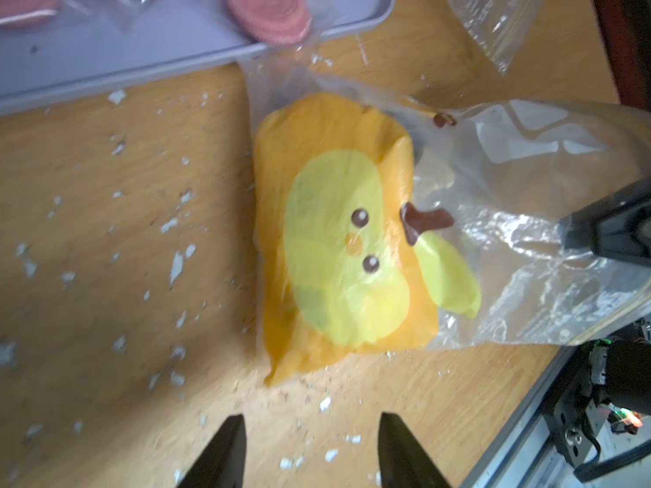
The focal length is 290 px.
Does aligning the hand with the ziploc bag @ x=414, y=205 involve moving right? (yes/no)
yes

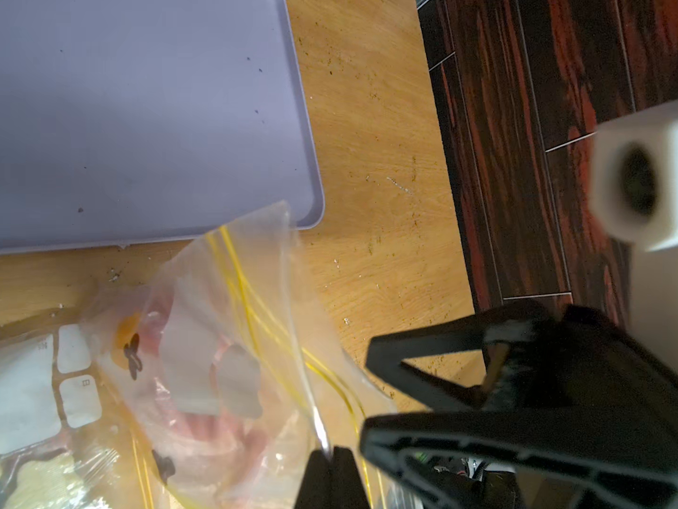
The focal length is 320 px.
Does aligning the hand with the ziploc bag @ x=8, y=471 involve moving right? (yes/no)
no

